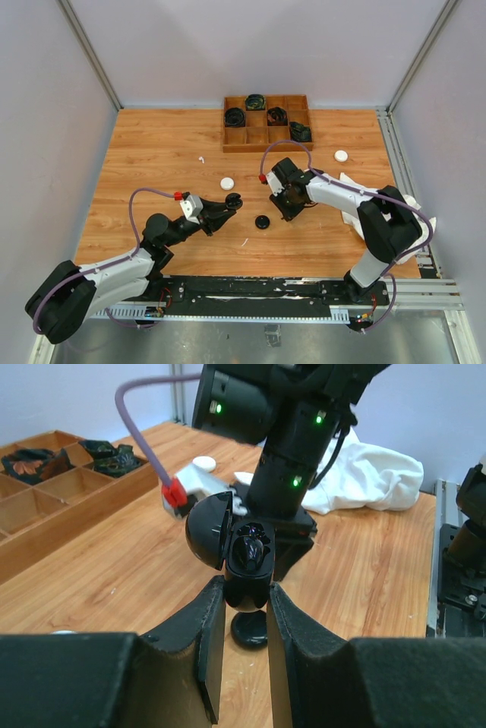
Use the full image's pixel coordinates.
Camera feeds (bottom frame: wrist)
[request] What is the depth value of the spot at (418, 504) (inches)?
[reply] ~22.8 inches
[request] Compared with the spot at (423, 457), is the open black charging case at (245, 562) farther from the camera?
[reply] No
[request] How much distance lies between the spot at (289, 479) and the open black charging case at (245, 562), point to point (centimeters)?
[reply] ~17.7 centimeters
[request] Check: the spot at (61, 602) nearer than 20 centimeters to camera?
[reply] No
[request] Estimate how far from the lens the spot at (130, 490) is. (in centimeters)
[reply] ~49.8 centimeters
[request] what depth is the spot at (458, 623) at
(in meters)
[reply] ~0.363 meters
